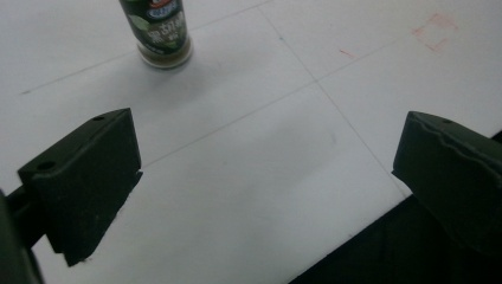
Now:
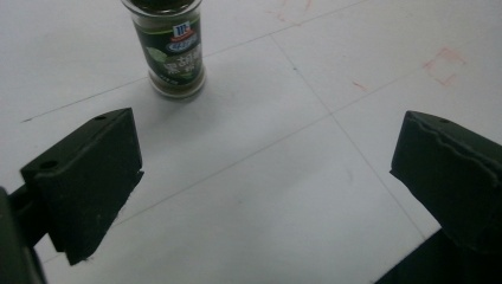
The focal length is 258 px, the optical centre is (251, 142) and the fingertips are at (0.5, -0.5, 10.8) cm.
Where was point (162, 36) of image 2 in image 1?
[142, 3]
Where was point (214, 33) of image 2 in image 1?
[200, 6]
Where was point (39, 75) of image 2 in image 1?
[36, 50]
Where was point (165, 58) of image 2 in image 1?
[147, 26]
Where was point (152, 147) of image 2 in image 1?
[142, 115]
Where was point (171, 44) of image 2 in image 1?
[151, 10]
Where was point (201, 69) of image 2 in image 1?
[187, 39]
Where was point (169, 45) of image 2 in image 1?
[150, 11]
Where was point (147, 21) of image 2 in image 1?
out of view
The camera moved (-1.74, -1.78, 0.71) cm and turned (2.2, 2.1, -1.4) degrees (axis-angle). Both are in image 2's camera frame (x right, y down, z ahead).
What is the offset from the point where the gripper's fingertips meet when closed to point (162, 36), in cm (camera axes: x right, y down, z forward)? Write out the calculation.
Same point in image 1: (142, 3)
Lens distortion: small
Without the rotation = (142, 3) rotated by (-2.2, -2.1, 1.4) degrees = (136, 11)
Parallax in x = 136 - 162 = -26 px
Pixels from centre = 136 - 251 = -115 px
Depth = (focal length * move right - pixels from centre * move ahead) / parallax = (258 * (-1.74) - (-115) * 0.71) / (-26) = (-448.92 - (-81.65)) / (-26) = -367.27 / (-26) = 14.1 cm
Right of the camera = (x - centre x) * depth / focal length = (162 - 251) * 14.1 / 258 = -4.9 cm
Down from the camera = (y - centre y) * depth / focal length = (36 - 142) * 14.1 / 258 = -5.8 cm
From the fingertips = (right, down, depth) - fingertips = (-4.9, -5.8, 14.1) - (0.5, -0.5, 10.8) = (-5.4, -5.3, 3.3) cm
Would the fingertips close on that exact spot? no
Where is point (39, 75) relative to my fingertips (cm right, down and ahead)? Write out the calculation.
Same point in image 1: (36, 50)
Lens distortion: small
Without the rotation = (36, 50) rotated by (-2.2, -2.1, 1.4) degrees = (25, 53)
Parallax in y = 53 - 75 = -22 px
Pixels from centre = 53 - 142 = -89 px
Depth = (focal length * move down - pixels from centre * move ahead) / parallax = (258 * (-1.78) - (-89) * 0.71) / (-22) = (-459.24 - (-63.19)) / (-22) = -396.05 / (-22) = 18.0 cm
Right of the camera = (x - centre x) * depth / focal length = (39 - 251) * 18.0 / 258 = -14.8 cm
Down from the camera = (y - centre y) * depth / focal length = (75 - 142) * 18.0 / 258 = -4.7 cm
From the fingertips = (right, down, depth) - fingertips = (-14.8, -4.7, 18.0) - (0.5, -0.5, 10.8) = (-15.3, -4.2, 7.2) cm
Would the fingertips close on that exact spot? no
